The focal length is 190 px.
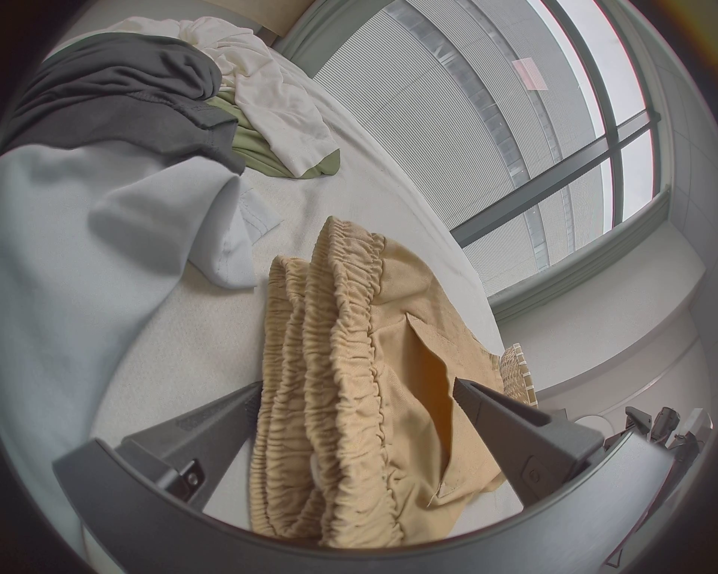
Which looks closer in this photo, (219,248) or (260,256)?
(219,248)

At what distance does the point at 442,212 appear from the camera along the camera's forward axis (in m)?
1.204

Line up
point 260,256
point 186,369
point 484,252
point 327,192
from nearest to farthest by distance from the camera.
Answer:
point 186,369 < point 260,256 < point 327,192 < point 484,252

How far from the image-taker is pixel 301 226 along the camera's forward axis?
0.138 meters

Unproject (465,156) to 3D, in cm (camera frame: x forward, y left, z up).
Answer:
(92.0, -63.1, 77.8)

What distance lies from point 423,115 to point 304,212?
3.751ft

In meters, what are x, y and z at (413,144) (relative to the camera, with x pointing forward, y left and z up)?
(0.912, -0.311, 0.802)

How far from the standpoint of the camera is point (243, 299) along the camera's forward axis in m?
0.086

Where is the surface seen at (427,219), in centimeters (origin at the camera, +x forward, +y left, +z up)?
(56.1, -21.3, 20.9)

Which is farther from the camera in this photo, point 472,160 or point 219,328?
point 472,160

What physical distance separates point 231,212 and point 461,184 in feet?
4.464

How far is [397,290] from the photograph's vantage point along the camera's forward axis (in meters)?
0.108

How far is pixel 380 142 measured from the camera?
0.915 m

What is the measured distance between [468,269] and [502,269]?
77.9cm

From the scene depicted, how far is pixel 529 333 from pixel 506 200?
1.253m

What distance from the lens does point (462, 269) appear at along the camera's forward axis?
0.652 metres

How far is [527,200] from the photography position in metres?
0.933

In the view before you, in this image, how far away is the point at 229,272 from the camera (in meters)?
0.081

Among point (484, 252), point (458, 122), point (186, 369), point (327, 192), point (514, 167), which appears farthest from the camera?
point (484, 252)

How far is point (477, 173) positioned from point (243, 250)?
1.387 m

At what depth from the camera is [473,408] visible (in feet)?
0.237

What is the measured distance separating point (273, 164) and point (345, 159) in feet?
0.588

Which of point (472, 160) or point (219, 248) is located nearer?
point (219, 248)
